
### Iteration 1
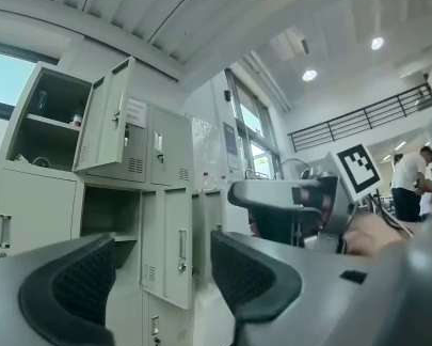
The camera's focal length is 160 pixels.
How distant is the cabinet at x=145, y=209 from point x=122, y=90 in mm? 482 mm.
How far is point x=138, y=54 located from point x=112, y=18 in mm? 441 mm.
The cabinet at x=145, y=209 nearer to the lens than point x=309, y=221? Nope.
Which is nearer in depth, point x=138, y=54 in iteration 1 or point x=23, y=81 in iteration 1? Point x=23, y=81 in iteration 1.

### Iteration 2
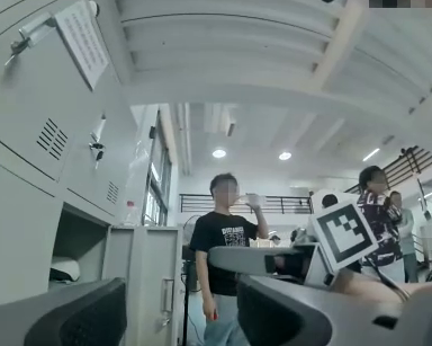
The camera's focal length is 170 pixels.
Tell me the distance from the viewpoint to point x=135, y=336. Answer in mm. 305 mm.
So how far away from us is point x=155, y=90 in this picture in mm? 1435 mm.
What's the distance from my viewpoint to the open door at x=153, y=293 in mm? 375 mm.
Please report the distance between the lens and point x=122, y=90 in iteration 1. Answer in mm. 420 mm.
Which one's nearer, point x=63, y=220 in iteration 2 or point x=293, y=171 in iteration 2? Point x=63, y=220 in iteration 2.
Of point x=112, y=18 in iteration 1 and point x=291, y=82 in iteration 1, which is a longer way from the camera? Point x=291, y=82 in iteration 1.
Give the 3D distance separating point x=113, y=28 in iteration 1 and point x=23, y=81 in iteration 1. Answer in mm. 968 mm.
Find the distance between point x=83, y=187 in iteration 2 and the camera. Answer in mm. 340 mm.
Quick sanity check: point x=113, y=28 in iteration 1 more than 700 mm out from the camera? Yep.
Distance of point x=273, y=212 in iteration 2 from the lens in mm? 6693 mm.
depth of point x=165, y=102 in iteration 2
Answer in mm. 1551 mm.
